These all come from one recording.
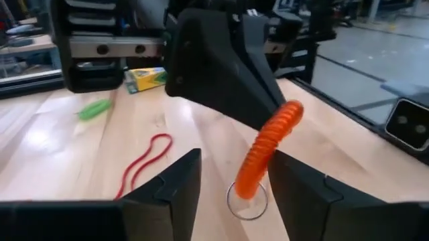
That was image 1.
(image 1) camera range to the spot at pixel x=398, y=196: 187 mm
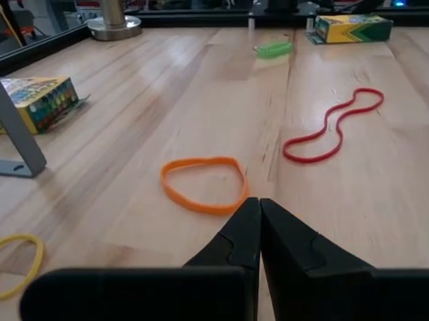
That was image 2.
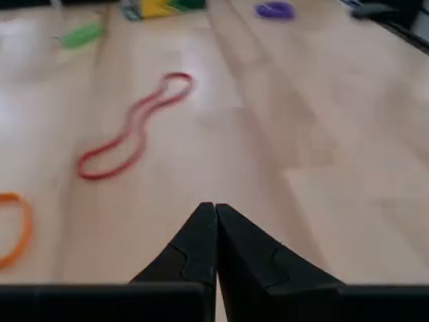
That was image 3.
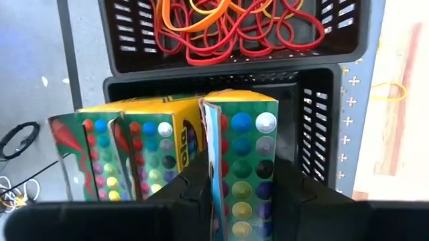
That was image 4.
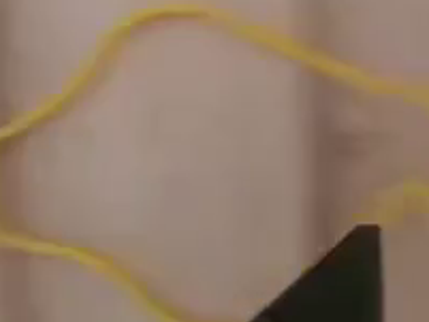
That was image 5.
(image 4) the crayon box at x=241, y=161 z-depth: 77 mm
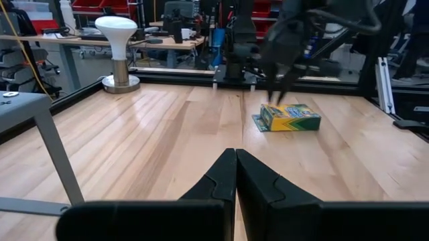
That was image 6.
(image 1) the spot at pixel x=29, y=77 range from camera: 529 mm
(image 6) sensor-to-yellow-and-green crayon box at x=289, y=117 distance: 402 mm
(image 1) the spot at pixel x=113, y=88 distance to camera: 141 mm
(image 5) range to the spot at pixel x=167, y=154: 161 mm
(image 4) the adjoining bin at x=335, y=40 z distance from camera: 135 mm
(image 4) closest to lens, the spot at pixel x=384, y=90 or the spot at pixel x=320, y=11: the spot at pixel x=320, y=11
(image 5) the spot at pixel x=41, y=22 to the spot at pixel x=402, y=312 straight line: 105 mm
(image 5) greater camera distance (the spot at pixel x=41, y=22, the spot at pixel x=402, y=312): the spot at pixel x=41, y=22
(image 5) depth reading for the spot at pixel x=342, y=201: 145 mm
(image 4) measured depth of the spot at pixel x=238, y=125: 75 mm
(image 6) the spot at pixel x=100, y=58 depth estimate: 3655 mm
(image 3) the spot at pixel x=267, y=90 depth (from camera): 299 mm
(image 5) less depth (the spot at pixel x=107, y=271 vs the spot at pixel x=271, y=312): the spot at pixel x=271, y=312
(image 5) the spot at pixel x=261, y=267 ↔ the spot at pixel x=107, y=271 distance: 37 mm
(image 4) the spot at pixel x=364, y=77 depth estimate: 164 mm
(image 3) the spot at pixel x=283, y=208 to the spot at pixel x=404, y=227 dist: 64 mm
